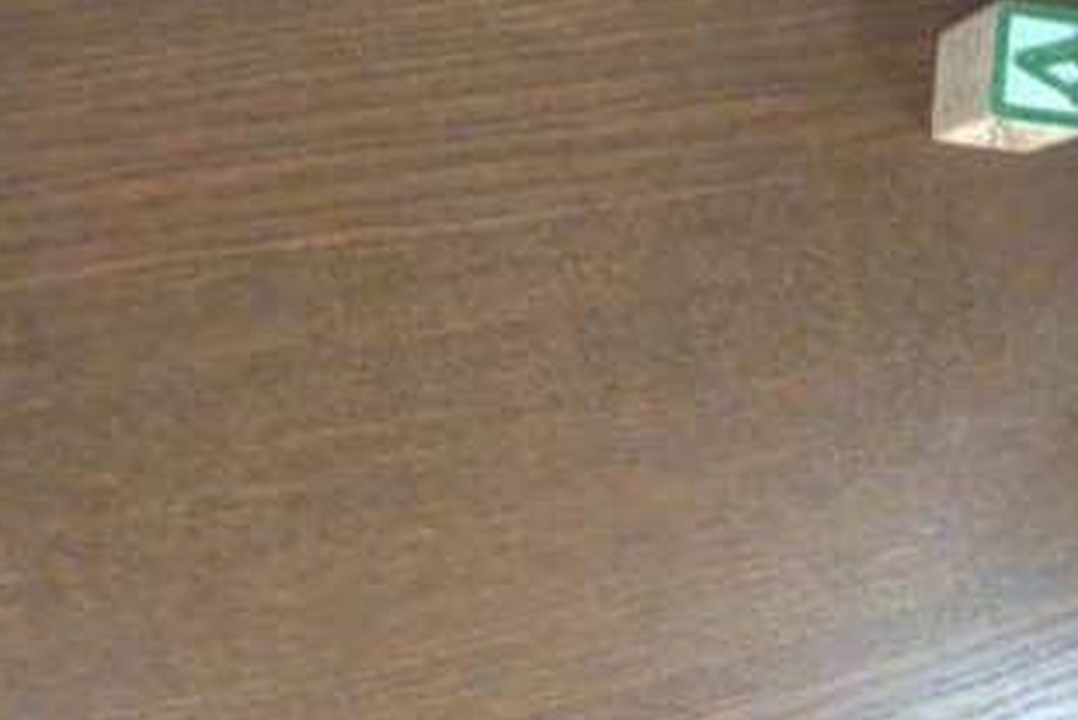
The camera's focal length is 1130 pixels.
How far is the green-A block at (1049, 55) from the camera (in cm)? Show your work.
Actual size ≈ 3.0 cm
Edges: (1042, 124), (1055, 7)
Apparent size = sqrt((1055 - 1042)^2 + (124 - 7)^2) = 118 px
Depth = focal length * actual size / apparent size = 1130 * 3.0 / 118 = 28.7 cm
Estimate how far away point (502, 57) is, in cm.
29.6
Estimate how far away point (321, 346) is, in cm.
29.0
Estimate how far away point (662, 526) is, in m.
0.302
